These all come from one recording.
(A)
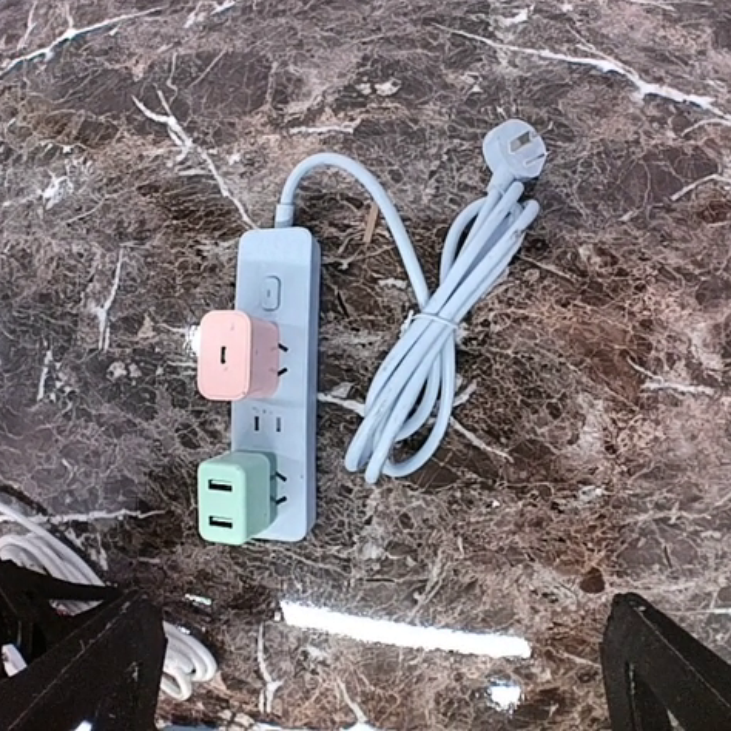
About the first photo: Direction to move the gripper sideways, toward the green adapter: left.
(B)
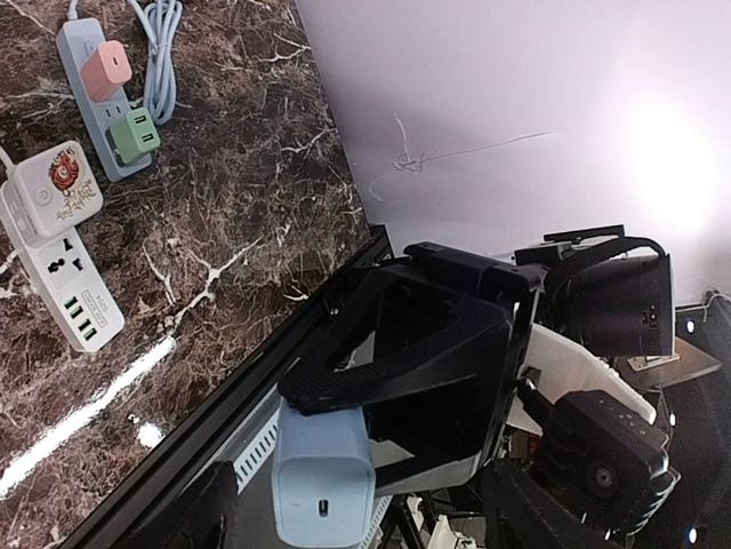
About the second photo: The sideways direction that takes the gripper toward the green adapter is left.
